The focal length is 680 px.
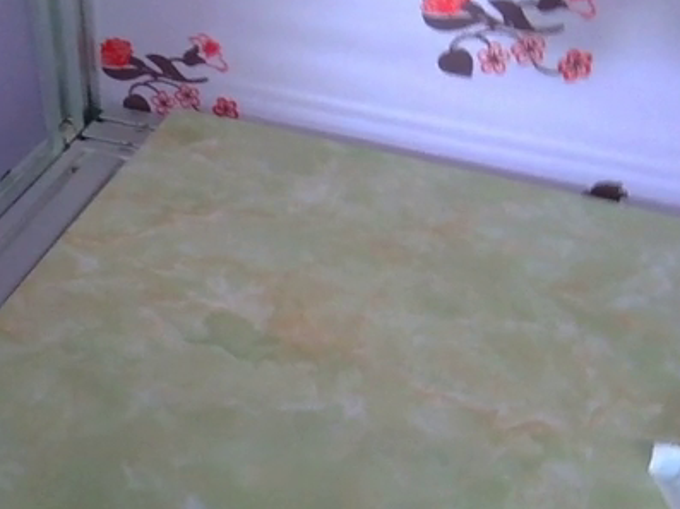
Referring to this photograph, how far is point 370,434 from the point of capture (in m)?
0.299

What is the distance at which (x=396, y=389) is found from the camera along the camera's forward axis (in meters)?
0.322

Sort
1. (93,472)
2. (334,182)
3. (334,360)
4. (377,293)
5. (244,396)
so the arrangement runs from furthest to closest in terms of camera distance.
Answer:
1. (334,182)
2. (377,293)
3. (334,360)
4. (244,396)
5. (93,472)

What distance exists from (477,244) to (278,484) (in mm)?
214

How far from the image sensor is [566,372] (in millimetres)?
351

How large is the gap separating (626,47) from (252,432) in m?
0.339

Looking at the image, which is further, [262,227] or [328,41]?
[328,41]

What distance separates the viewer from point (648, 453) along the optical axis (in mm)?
317

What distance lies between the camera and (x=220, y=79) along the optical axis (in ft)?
1.665

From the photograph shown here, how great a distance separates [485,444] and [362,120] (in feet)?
0.907

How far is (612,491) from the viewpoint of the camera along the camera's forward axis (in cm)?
29.7

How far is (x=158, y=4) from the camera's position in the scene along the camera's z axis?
1.575 feet

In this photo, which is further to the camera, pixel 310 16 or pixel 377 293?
pixel 310 16

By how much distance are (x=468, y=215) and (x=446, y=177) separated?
45 mm

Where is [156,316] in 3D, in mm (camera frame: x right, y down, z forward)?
(-93, 31, 334)

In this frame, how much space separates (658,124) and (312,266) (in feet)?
0.853

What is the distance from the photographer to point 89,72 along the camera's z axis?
1.676ft

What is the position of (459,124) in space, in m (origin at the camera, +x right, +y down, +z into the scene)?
(0.083, -0.091, 0.497)

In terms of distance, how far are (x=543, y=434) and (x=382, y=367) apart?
0.079 m

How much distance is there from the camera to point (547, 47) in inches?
18.02

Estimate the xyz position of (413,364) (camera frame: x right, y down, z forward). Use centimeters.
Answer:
(3.6, 5.5, 33.7)

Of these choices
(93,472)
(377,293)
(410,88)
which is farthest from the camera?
(410,88)

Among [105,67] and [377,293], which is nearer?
[377,293]
